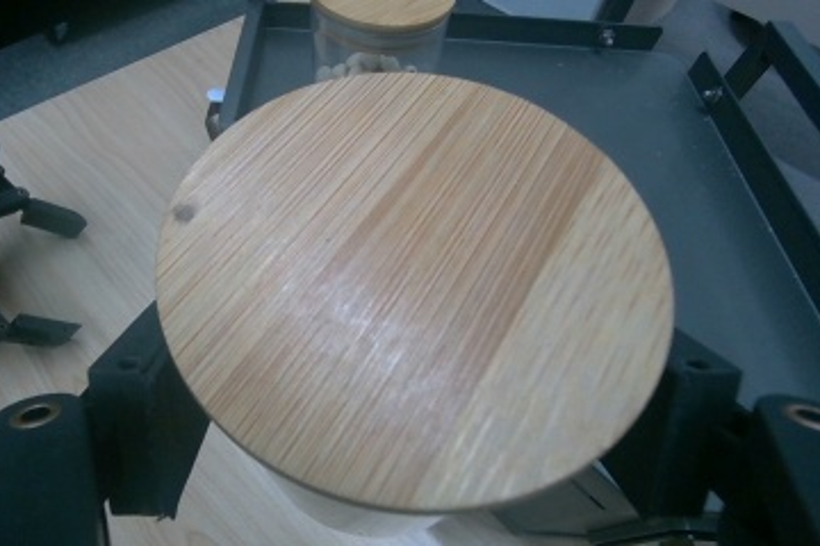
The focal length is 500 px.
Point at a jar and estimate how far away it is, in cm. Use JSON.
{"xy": [374, 35], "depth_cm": 19.9}
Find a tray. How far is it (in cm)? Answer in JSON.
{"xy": [584, 67], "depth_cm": 32.3}
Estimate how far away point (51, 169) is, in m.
0.41
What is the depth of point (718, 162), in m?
0.28
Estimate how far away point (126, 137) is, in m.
0.44
